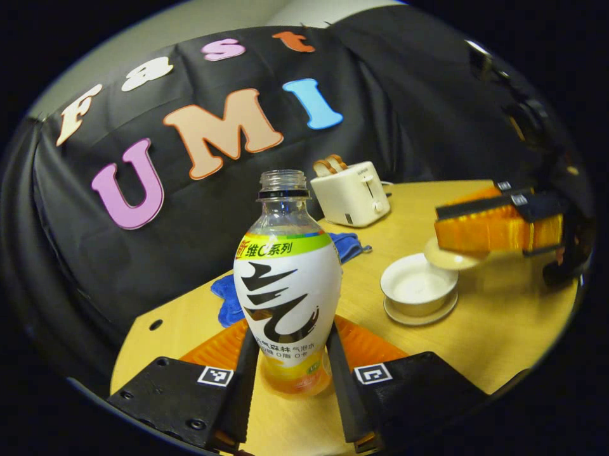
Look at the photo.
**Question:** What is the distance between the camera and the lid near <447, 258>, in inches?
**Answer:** It's 5.4 inches away.

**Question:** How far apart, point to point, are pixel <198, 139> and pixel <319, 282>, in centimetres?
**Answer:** Roughly 69.1 centimetres in a straight line.

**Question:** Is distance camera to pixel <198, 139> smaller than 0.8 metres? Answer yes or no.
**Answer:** Yes.

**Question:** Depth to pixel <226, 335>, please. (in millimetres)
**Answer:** It's 98 millimetres away.

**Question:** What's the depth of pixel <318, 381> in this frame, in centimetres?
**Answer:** It's about 11.0 centimetres away.

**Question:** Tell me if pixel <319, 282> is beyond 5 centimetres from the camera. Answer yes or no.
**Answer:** Yes.

